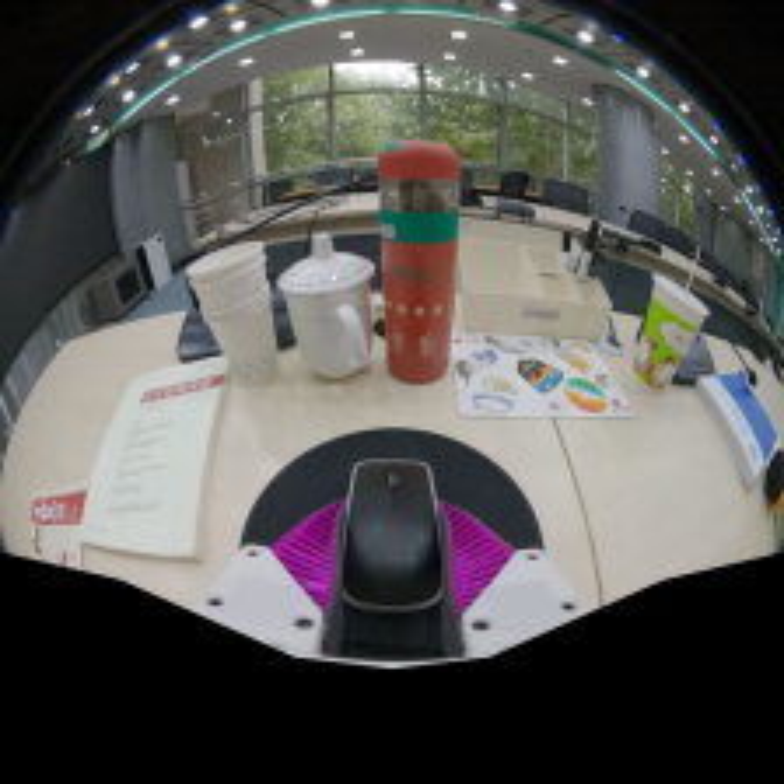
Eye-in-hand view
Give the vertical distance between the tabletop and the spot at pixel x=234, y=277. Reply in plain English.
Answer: It's 128 millimeters up.
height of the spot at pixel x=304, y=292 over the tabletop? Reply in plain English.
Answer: Its height is 106 millimeters.
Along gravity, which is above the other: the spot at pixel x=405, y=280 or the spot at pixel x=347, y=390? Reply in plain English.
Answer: The spot at pixel x=405, y=280 is higher.
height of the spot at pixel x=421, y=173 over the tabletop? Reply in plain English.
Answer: Its height is 199 millimeters.
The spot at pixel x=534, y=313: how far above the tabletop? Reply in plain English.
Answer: It's 34 millimeters up.
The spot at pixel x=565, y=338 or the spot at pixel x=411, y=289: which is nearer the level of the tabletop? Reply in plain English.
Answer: It's the spot at pixel x=565, y=338.
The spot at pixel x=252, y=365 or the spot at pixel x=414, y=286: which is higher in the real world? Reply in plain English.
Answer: It's the spot at pixel x=414, y=286.
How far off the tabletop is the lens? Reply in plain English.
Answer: It's 204 millimeters up.
